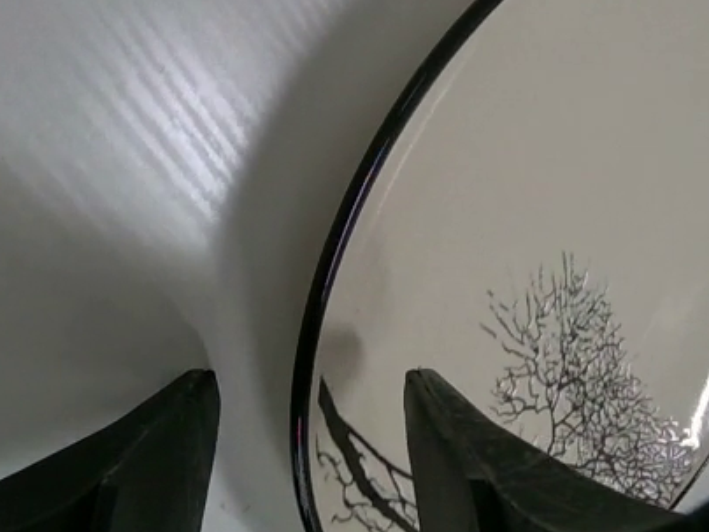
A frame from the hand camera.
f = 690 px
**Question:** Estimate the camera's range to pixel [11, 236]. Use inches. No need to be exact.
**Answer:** 5 inches

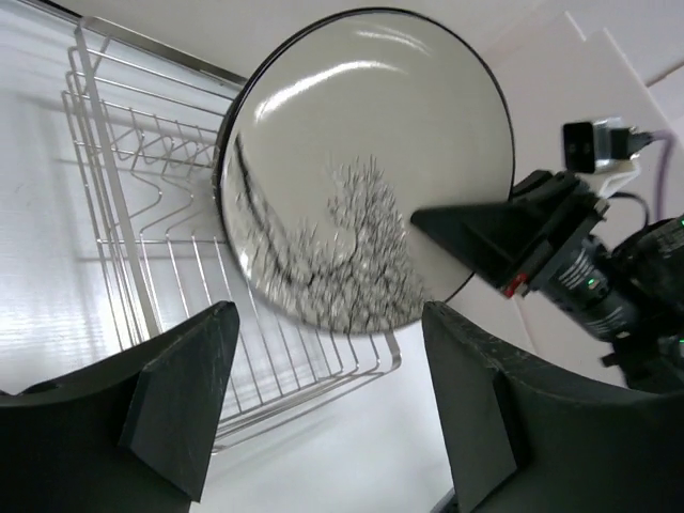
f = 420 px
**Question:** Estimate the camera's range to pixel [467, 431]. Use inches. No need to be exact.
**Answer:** 4 inches

